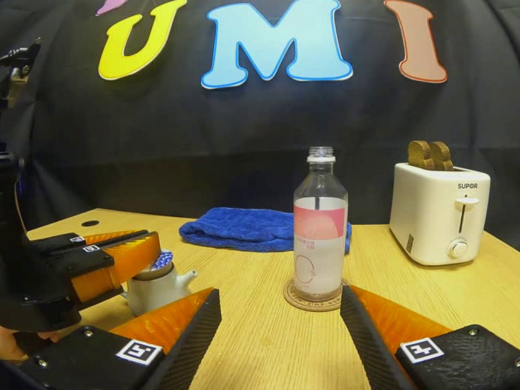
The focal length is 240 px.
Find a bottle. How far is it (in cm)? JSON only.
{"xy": [320, 193], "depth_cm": 22.1}
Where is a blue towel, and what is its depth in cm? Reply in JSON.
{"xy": [229, 228], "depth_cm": 42.0}
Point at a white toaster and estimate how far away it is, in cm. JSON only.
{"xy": [440, 205], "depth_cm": 27.0}
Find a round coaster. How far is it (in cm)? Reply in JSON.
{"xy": [313, 306], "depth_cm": 23.4}
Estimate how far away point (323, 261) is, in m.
0.23
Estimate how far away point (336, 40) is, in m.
0.45
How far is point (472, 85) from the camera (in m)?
0.42
